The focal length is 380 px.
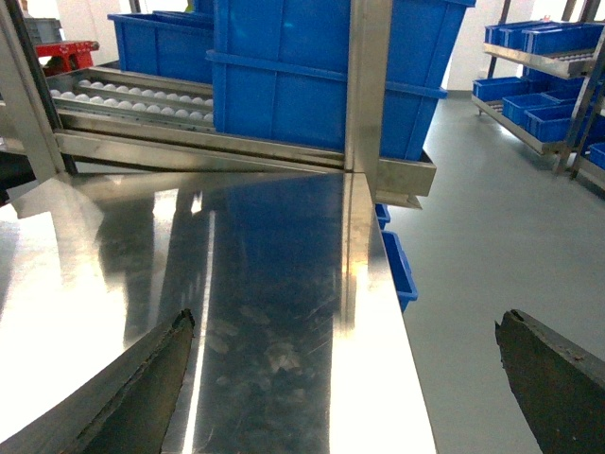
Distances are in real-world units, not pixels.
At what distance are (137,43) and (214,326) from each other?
3.601 feet

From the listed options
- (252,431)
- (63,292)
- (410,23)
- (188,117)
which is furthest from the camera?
(188,117)

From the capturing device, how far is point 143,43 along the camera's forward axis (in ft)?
3.726

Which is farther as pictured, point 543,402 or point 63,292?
point 63,292

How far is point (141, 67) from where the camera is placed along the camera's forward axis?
1.172m

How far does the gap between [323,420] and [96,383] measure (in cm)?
25.4

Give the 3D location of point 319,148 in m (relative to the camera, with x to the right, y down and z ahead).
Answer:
(0.021, -0.185, 0.799)

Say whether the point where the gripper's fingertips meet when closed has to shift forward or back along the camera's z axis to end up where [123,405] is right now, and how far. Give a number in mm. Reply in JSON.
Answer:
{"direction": "back", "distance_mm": 29}

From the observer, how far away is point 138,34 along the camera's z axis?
1.122m

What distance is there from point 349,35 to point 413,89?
0.160 metres

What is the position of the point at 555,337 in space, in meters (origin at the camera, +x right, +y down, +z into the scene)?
(0.055, 0.023, 0.083)

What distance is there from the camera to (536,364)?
8.3 centimetres

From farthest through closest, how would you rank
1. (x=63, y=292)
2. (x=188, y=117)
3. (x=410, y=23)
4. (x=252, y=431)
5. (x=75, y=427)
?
(x=188, y=117) → (x=410, y=23) → (x=63, y=292) → (x=252, y=431) → (x=75, y=427)

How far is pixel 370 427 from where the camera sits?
288mm

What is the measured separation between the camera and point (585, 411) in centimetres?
7.0

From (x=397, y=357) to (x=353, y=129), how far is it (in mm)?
470

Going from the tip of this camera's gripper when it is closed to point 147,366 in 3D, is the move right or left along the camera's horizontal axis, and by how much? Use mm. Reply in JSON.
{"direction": "left", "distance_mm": 43}

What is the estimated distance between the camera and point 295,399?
31.0 cm

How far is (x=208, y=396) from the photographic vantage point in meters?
0.313

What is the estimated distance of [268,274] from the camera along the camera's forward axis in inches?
18.20

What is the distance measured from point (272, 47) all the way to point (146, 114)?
0.393 m

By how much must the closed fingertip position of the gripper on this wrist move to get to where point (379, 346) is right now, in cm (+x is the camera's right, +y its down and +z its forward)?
(5.8, 8.4, 26.0)

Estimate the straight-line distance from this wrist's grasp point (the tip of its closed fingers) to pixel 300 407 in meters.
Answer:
0.236

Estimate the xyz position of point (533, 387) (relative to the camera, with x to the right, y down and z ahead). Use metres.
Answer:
(0.050, 0.034, 0.085)

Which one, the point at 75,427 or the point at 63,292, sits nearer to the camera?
the point at 75,427

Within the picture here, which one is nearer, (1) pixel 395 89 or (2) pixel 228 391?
(2) pixel 228 391

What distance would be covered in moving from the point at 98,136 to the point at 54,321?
0.490 meters
